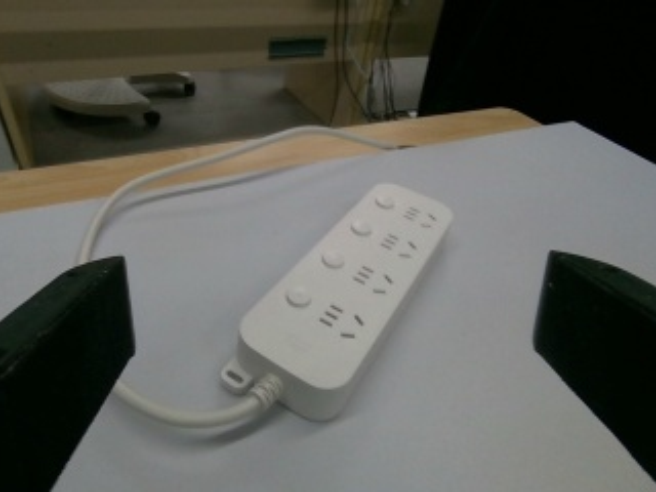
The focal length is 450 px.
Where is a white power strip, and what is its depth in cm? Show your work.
Pixel: (318, 322)
Edges: (291, 270), (388, 329)
Apparent size = √((388 - 291)² + (329 - 270)²) = 114 px
Physical size ≈ 6.8 cm
Depth = focal length · physical size / apparent size = 450 · 6.8 / 114 = 26.8 cm
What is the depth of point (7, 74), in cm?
118.9
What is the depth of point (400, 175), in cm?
44.0
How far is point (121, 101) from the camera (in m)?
1.68
